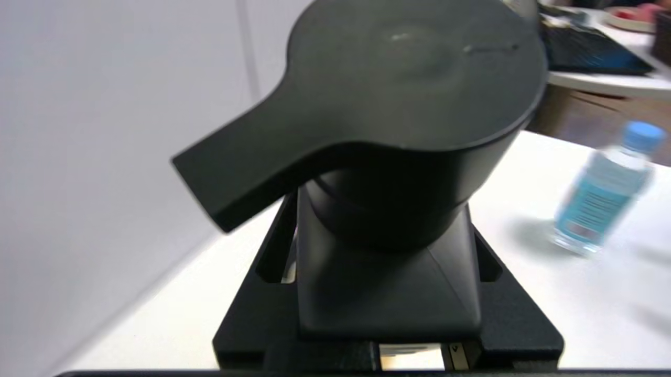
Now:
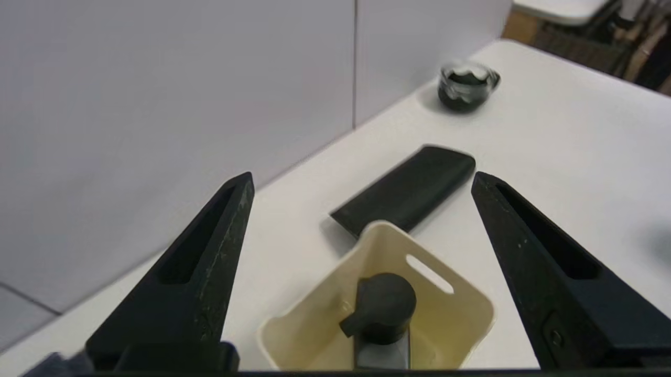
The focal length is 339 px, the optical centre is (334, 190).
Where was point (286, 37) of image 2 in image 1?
[199, 123]
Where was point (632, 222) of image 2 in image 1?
[503, 224]
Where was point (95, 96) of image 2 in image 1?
[21, 200]
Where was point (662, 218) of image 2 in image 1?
[521, 216]
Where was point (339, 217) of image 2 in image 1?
hidden
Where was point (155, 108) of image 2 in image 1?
[83, 202]
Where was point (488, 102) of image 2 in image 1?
hidden
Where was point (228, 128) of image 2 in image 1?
[155, 209]
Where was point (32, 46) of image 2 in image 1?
out of view
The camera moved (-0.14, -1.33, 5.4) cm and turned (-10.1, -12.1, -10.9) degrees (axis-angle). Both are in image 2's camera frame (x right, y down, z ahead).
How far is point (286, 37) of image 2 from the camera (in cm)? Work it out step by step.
Match in image 1: (199, 123)
Lens distortion: small
Without the rotation = (199, 123) rotated by (10.1, 12.1, 10.9) degrees = (292, 46)
Disparity in y = 46 − 37 = 9 px, too small to triangulate
Depth ≈ 33.4 cm
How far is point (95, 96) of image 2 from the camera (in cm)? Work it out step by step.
Match in image 1: (21, 200)
Lens distortion: small
Without the rotation = (21, 200) rotated by (10.1, 12.1, 10.9) degrees = (136, 97)
Disparity in x = 136 − 95 = 41 px
Pixels from centre = 136 − 334 = -198 px
Depth = (focal length × move right − pixels from centre × move ahead) ÷ disparity = (339 × (-0.14) − (-198) × 5.4) ÷ 41 = (-47.46 − (-1069.2)) ÷ 41 = 1021.74 ÷ 41 = 24.9 cm
